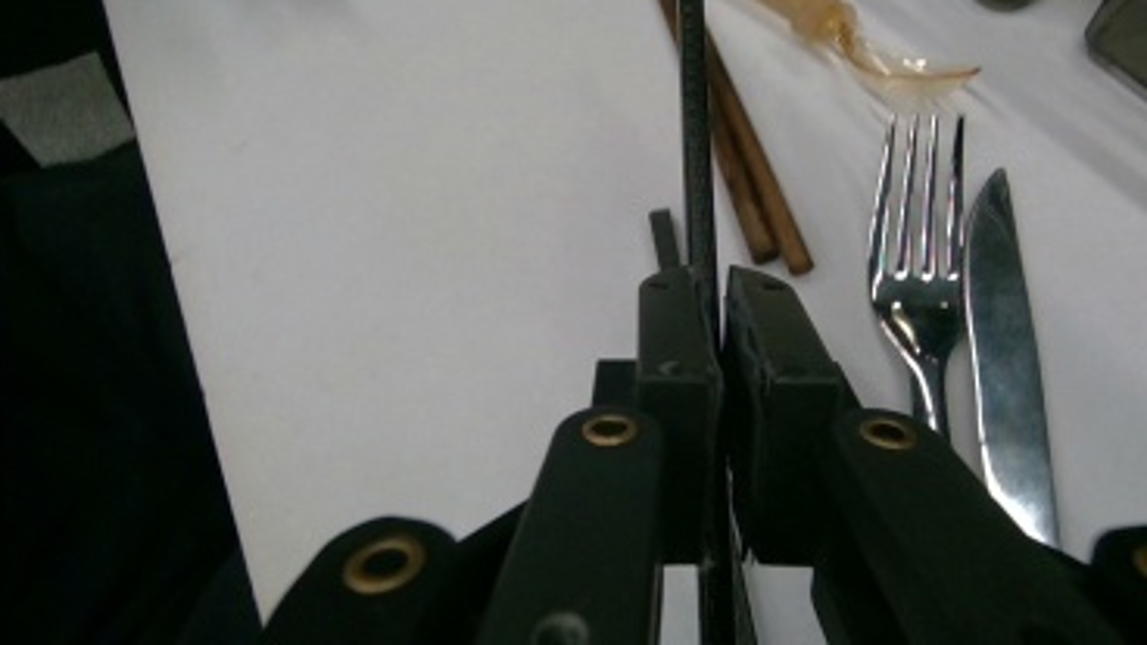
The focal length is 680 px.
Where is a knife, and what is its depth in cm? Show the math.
Location: (1002, 338)
Edge pixels: (973, 364), (1035, 357)
Size in the image = sqrt((1035 - 973)**2 + (364 - 357)**2) = 62 px
Actual size ~ 1.4 cm
Depth = focal length * actual size / size in the image = 680 * 1.4 / 62 = 15.4 cm
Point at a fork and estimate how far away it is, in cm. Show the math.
Location: (914, 291)
Edge pixels: (871, 275), (961, 275)
Size in the image = 961 - 871 = 90 px
Actual size ~ 2.2 cm
Depth = focal length * actual size / size in the image = 680 * 2.2 / 90 = 16.6 cm
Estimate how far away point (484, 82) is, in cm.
23.2
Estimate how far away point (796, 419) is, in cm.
7.2
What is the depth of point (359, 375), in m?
0.180
